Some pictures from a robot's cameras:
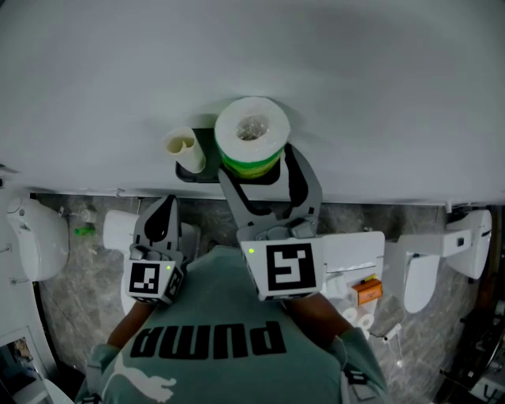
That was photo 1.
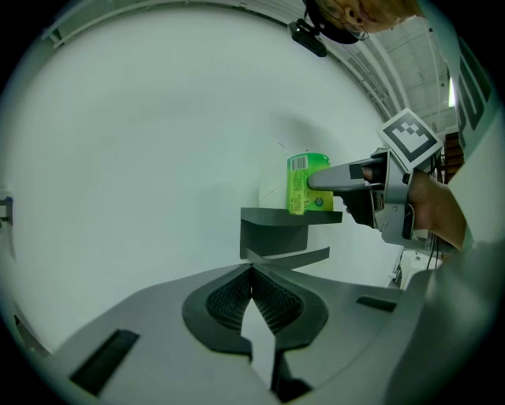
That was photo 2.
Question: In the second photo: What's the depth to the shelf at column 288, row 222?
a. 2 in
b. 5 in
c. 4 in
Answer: b

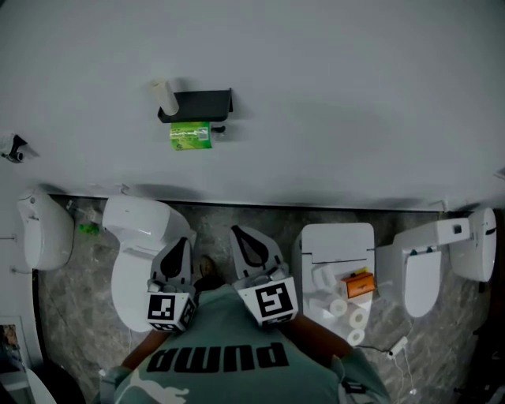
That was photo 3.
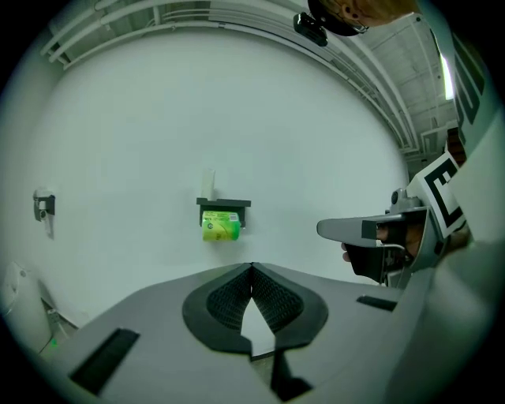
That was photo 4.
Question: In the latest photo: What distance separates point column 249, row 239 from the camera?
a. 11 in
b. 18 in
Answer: b

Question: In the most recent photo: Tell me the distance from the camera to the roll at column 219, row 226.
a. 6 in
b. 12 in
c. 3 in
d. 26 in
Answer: b

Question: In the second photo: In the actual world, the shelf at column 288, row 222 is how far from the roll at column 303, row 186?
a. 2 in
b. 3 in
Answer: b

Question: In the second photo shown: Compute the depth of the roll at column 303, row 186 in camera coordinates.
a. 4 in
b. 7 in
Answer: b

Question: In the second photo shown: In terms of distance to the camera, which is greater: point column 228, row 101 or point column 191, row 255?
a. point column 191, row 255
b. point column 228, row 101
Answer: b

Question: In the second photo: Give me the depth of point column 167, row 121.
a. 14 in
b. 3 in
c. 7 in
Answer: c

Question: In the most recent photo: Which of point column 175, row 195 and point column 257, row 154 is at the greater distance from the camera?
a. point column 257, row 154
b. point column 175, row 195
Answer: a

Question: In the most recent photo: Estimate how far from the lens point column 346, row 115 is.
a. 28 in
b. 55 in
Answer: a

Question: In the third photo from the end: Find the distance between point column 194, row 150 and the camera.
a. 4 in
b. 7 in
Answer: b

